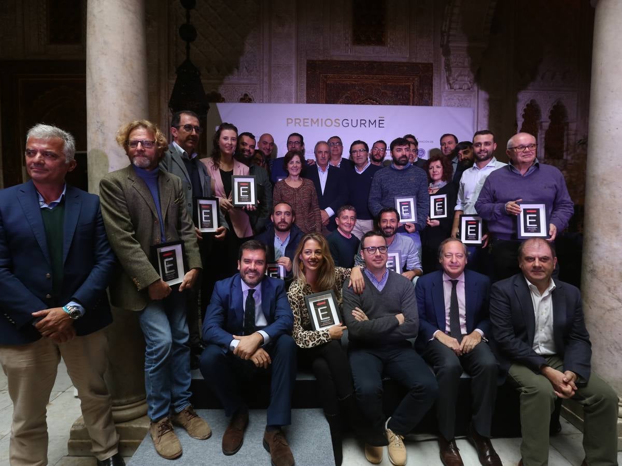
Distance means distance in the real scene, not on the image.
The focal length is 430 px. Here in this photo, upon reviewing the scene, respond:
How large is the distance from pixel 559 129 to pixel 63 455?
928cm

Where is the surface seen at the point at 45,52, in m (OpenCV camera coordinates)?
(-4.87, -3.32, 7.83)

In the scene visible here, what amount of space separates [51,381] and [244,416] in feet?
4.43

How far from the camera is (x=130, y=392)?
136 inches

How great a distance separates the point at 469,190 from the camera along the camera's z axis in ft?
15.2

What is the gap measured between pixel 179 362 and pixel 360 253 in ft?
6.64

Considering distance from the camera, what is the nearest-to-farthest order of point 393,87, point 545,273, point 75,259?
point 75,259 → point 545,273 → point 393,87

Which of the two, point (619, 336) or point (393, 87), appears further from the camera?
point (393, 87)

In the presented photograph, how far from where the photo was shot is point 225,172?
4.35 m

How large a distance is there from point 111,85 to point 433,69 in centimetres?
650

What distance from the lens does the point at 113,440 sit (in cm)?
303

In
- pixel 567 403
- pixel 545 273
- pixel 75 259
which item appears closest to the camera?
pixel 75 259

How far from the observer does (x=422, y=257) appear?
5.14 m

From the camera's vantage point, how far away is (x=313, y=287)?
3615 millimetres

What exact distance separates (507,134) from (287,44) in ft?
14.8

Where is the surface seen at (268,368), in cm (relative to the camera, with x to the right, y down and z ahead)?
(-34, 108, 341)

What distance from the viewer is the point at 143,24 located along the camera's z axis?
3.64 meters

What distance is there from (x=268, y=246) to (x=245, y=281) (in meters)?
1.08

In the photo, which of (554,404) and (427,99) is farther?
(427,99)

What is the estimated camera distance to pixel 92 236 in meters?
2.84

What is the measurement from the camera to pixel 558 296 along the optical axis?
340 centimetres

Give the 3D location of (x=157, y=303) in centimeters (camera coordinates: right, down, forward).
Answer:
(-111, 51, 311)
